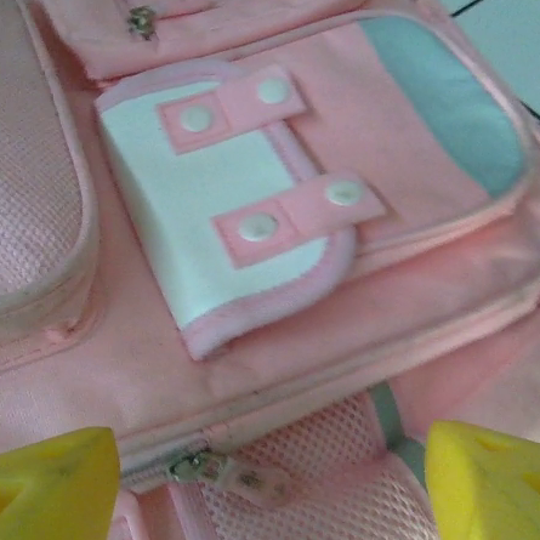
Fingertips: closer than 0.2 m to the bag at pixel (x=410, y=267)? yes
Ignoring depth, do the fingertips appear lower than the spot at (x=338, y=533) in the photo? no
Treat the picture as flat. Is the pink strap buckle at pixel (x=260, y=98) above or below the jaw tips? above
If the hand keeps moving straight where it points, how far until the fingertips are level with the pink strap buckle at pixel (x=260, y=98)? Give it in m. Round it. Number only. 0.14
